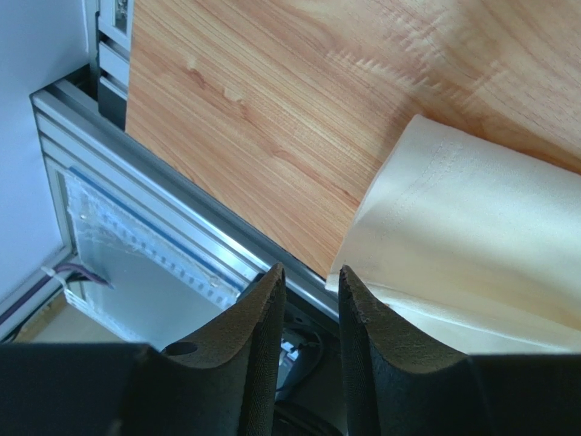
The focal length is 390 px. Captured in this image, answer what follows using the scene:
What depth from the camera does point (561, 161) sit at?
5.70 inches

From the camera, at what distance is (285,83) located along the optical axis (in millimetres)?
184

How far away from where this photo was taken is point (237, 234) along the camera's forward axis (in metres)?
0.31

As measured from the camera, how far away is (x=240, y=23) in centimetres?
17.4

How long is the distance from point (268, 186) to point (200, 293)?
0.20 metres

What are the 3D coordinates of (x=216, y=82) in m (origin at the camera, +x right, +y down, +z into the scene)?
(-0.038, -0.070, 0.205)

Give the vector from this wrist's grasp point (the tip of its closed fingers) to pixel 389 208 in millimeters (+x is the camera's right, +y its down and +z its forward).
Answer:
(40, -25, 40)

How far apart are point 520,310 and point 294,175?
140 millimetres

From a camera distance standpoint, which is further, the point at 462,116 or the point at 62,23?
the point at 62,23

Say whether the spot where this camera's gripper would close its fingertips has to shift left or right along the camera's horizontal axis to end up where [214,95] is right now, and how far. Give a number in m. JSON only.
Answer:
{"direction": "left", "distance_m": 0.048}

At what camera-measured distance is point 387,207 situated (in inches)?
7.44

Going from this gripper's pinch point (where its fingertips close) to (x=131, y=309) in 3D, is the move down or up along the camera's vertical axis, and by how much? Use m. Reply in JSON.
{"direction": "down", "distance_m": 0.110}

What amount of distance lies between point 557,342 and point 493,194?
96 millimetres

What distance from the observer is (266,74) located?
0.19 metres

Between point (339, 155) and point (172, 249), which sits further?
point (172, 249)

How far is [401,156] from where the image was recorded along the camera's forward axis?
170 millimetres

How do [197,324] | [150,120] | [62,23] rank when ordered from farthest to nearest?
[197,324] → [62,23] → [150,120]

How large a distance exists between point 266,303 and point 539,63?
11.9 centimetres

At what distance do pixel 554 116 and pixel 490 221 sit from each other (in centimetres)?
5.2

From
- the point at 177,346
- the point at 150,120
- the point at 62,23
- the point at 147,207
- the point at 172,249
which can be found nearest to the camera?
the point at 177,346

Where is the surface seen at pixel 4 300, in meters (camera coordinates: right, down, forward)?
(-0.337, 0.098, 0.479)

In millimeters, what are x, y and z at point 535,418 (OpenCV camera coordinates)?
(19, 15, 29)

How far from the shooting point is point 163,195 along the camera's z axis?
31.1cm

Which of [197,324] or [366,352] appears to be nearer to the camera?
[366,352]

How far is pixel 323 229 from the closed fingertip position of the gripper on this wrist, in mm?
99

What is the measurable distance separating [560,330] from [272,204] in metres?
0.17

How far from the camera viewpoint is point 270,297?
109mm
